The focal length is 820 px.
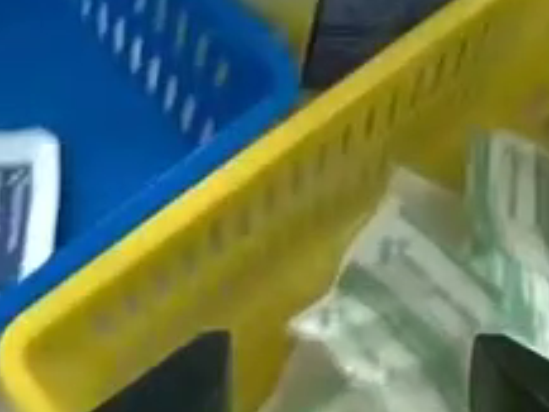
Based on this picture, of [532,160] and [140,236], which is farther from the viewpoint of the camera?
[532,160]

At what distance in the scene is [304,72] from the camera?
0.19m

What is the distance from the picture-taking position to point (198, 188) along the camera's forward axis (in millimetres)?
153

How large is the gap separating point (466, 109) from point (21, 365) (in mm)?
132

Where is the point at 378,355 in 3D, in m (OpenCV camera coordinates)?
(0.020, 0.030, 0.161)

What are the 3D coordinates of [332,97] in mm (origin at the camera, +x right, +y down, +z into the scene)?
(11, -21, 162)

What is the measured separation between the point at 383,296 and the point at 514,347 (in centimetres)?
6.5

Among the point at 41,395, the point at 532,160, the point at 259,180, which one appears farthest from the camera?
the point at 532,160

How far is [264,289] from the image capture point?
0.658ft

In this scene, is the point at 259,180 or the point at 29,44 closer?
the point at 259,180

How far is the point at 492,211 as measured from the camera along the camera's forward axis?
18.7 cm

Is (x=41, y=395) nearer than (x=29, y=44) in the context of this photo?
Yes

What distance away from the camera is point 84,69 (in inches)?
8.64

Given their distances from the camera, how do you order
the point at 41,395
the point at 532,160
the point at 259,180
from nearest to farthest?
the point at 41,395
the point at 259,180
the point at 532,160

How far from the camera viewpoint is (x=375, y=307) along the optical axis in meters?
0.16

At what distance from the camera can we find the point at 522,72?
0.21 meters

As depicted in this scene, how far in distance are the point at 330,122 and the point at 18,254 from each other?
0.283ft

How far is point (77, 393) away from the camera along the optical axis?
0.533 ft

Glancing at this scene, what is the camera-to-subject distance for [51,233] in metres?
0.20

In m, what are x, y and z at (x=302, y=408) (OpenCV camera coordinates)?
(0.006, 0.042, 0.170)

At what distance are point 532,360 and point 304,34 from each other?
0.10 metres

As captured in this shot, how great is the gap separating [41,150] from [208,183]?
0.233 feet
